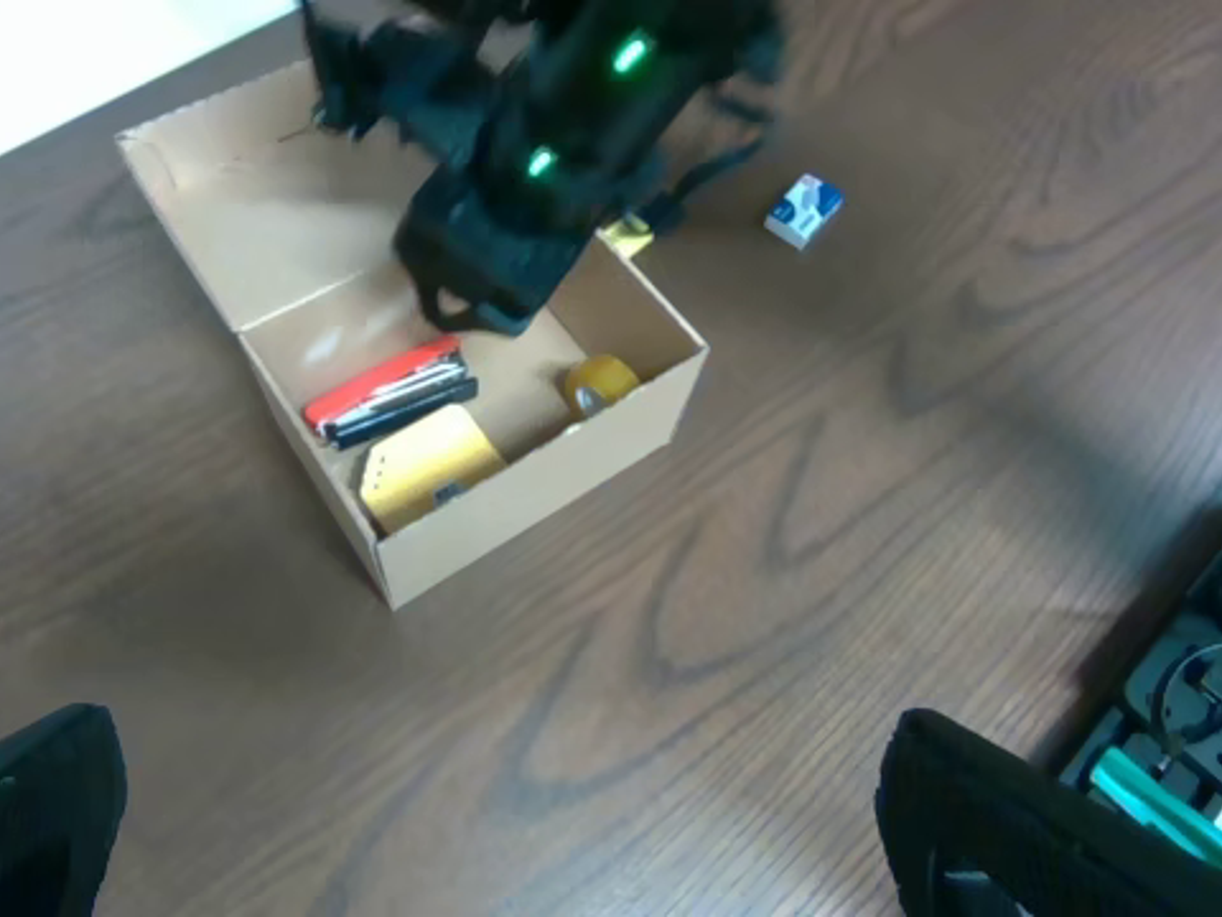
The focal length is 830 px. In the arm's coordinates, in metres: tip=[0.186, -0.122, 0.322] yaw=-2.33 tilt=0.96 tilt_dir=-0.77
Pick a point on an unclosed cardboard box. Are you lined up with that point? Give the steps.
Unclosed cardboard box: pixel (276, 194)
Spot straight below the gripper: (478, 873)
Error right in the picture ~ -0.125 m
Error up in the picture ~ 0.351 m
Picture right, in the arm's axes = (cos(yaw), sin(yaw)) = (cos(-2.33), sin(-2.33)) = (-0.688, -0.725)
Picture up, in the arm's axes = (-sin(yaw), cos(yaw)) = (0.725, -0.688)
Move = error right * picture right + error up * picture up = -0.125 * (-0.688, -0.725) + 0.351 * (0.725, -0.688) = (0.340, -0.151) m
Target = tip + move = (0.186, -0.122) + (0.340, -0.151) = (0.526, -0.273) m
Length of the move = sqrt(0.340**2 + (-0.151)**2) = 0.372 m
Lined up (within 0.02 m)? 0.372 >= 0.02, so no
